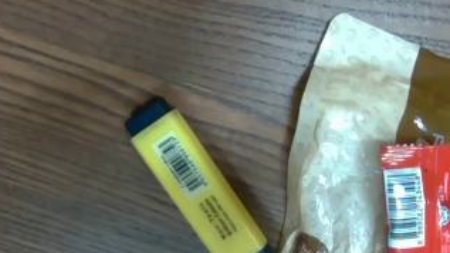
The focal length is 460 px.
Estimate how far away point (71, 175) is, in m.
0.222
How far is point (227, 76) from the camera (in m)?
0.214
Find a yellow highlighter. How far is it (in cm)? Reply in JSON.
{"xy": [166, 144], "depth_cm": 20.4}
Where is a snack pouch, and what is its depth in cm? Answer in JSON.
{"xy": [391, 94], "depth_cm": 20.3}
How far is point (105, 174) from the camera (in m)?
0.223
